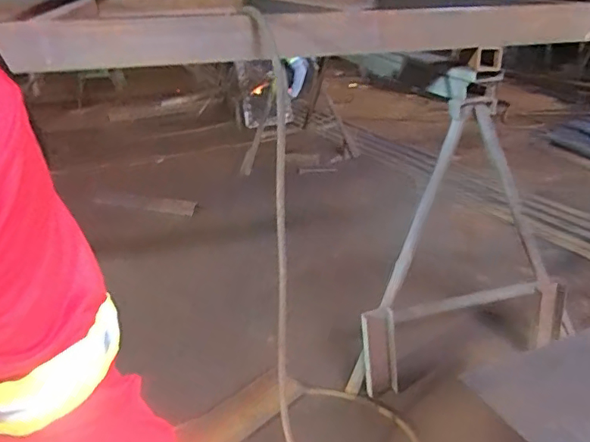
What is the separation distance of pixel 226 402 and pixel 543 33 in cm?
120.5

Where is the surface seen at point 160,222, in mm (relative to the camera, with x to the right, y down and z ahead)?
(-643, 6, 2593)

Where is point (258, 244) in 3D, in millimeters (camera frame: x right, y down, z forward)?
(-151, 97, 2245)

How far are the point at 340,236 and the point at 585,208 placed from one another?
124.9cm

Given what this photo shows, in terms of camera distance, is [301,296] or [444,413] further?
[301,296]

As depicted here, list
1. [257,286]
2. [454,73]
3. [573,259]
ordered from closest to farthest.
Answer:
[454,73]
[257,286]
[573,259]

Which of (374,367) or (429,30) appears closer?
(429,30)

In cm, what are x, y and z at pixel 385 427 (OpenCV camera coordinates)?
(24.5, 55.9, 142.4)

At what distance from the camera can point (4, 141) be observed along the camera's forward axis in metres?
0.223

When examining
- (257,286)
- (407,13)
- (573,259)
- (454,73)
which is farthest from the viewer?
(573,259)

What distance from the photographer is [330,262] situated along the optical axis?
2283mm

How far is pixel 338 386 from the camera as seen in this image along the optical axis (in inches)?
60.46

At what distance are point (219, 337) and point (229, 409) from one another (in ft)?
1.484

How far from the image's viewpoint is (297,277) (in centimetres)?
219.3

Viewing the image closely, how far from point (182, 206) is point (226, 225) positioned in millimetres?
345

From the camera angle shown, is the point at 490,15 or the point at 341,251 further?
the point at 341,251

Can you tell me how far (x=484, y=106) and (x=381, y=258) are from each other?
112.3cm

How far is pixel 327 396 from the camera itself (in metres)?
1.495

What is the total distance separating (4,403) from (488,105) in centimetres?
122.4

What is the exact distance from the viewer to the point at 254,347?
173.2 centimetres

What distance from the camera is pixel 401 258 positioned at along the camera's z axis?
54.32 inches

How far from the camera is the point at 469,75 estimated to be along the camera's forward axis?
1186 millimetres

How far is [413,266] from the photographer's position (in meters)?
2.219
